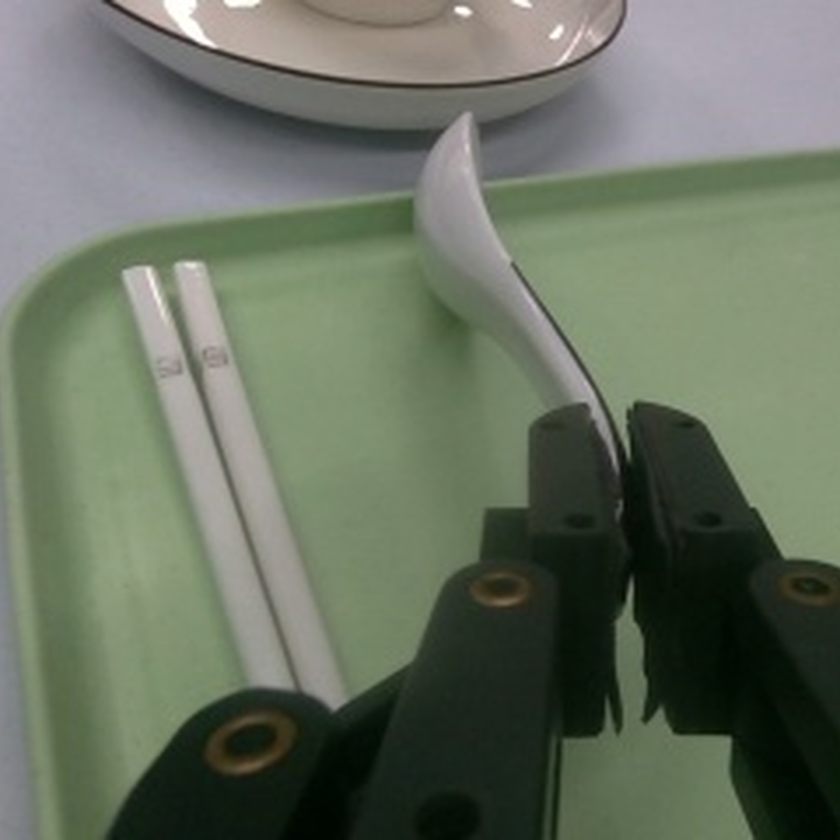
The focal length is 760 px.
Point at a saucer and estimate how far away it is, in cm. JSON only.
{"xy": [498, 54], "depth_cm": 26.1}
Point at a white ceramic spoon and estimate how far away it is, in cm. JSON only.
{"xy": [474, 278], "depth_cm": 14.3}
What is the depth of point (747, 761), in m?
0.07
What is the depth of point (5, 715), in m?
0.11
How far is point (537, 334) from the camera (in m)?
0.13
